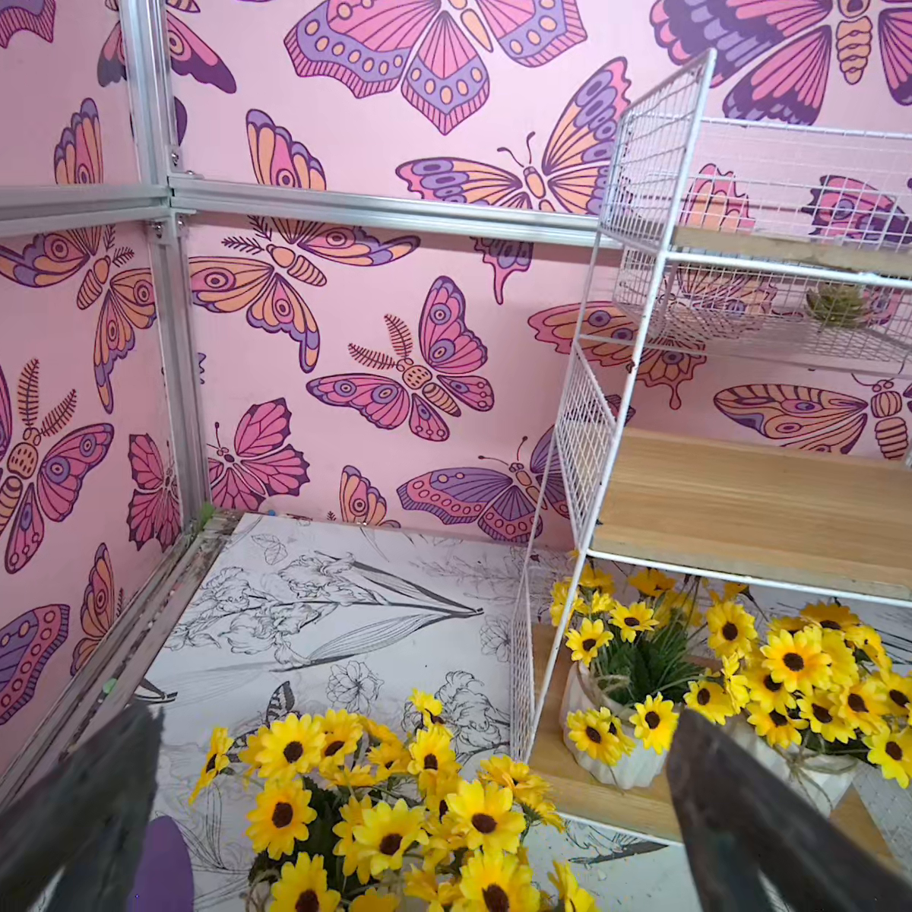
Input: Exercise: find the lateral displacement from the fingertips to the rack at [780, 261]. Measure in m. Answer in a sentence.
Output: Measured sideways from the fingers, the position of the rack at [780, 261] is 0.174 m to the right.
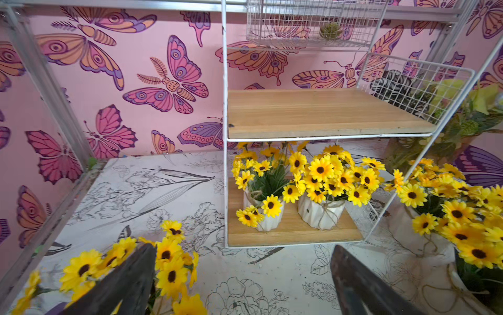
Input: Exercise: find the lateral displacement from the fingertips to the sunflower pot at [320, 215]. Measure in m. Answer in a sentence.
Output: Measured sideways from the fingers, the position of the sunflower pot at [320, 215] is 0.163 m to the right.
